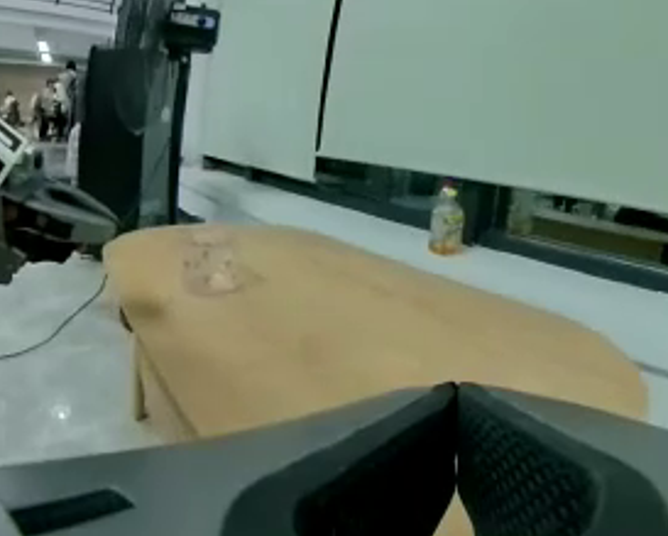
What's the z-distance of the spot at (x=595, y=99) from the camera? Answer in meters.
roughly 0.744 meters
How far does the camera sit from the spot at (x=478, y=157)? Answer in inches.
roughly 42.3 inches
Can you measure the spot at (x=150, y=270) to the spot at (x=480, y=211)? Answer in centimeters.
roughly 98.1 centimeters
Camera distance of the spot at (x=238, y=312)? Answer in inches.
roughly 20.3 inches
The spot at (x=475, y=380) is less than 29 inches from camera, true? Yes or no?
yes
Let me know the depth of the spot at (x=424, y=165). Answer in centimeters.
roughly 125.2 centimeters
